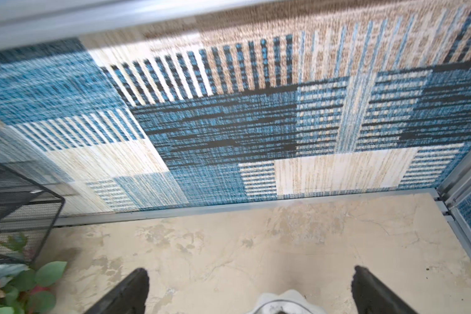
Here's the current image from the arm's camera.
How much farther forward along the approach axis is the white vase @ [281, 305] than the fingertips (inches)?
1.1 inches.
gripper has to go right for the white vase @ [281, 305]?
Yes.
